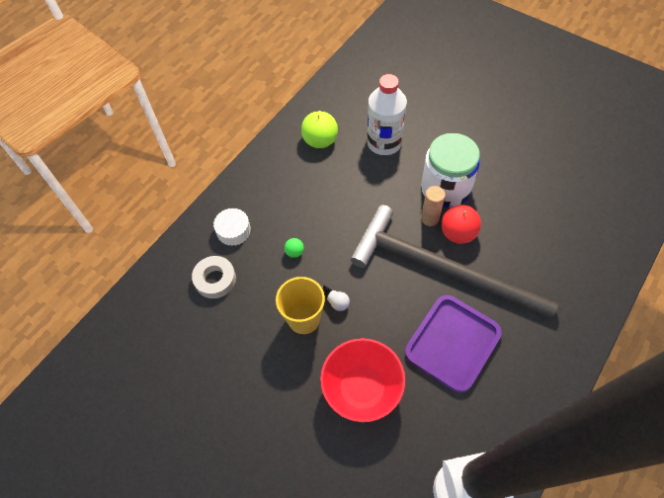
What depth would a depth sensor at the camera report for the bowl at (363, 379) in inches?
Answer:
33.6
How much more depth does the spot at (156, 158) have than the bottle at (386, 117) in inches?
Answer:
49.5
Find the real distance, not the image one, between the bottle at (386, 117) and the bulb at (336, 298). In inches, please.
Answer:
12.4
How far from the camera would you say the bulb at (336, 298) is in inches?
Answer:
35.1
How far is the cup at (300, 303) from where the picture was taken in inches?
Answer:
35.8
